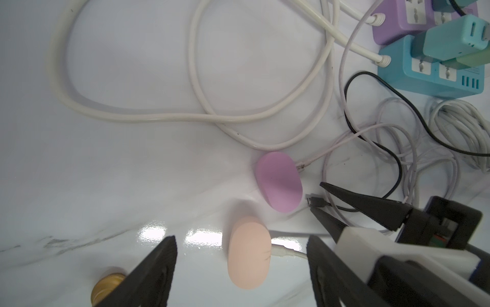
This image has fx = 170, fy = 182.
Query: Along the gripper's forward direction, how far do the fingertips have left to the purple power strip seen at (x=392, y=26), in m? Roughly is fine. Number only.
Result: 0.19
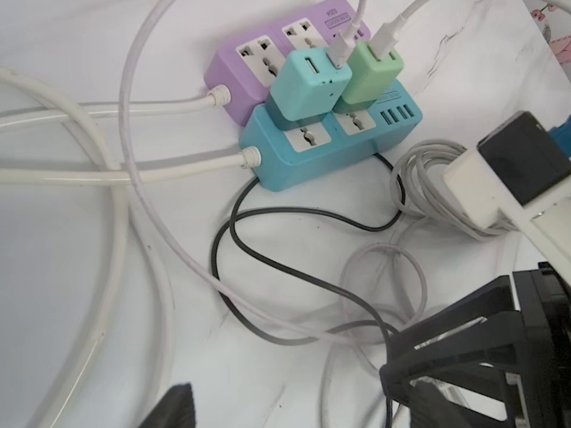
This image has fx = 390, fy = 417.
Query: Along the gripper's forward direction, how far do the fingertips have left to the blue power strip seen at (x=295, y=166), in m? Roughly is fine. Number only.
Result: 0.16
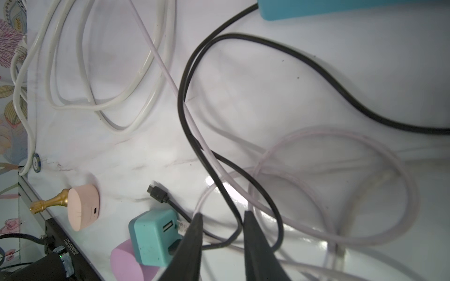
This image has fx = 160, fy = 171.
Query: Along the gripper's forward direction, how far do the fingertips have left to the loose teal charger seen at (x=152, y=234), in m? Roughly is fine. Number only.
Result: 0.03
